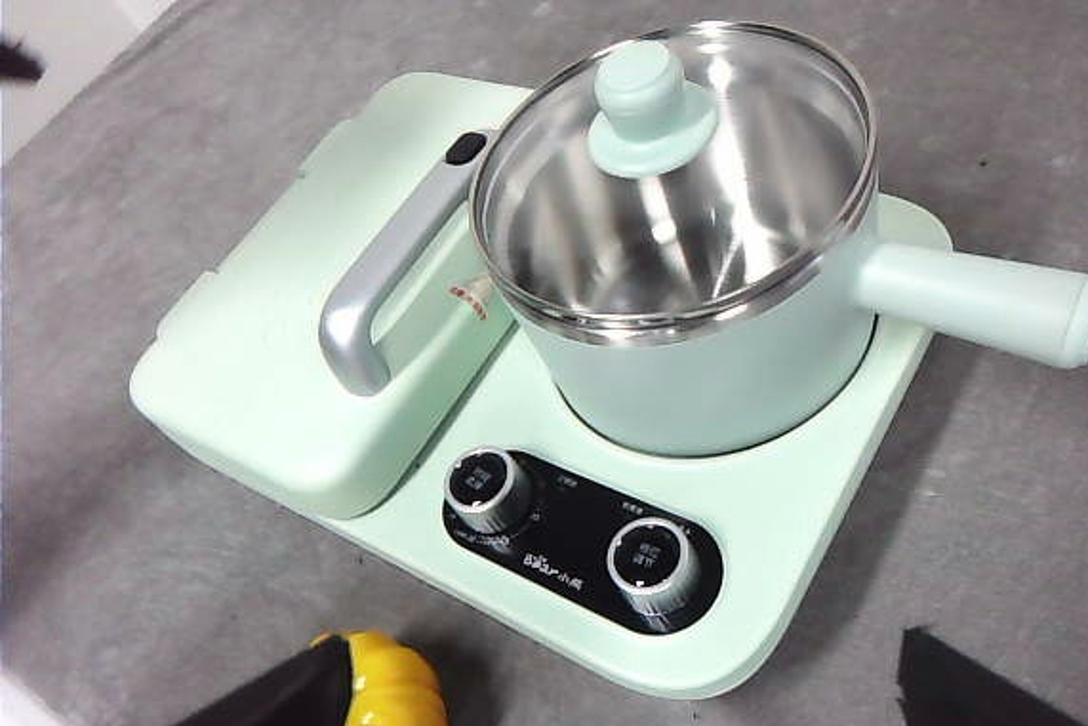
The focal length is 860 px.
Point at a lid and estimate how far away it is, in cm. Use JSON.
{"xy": [671, 185], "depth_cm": 31.1}
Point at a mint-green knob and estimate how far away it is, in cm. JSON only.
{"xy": [658, 119], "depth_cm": 30.0}
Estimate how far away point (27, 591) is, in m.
0.505
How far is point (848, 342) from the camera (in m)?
0.344
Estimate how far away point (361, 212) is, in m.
0.454
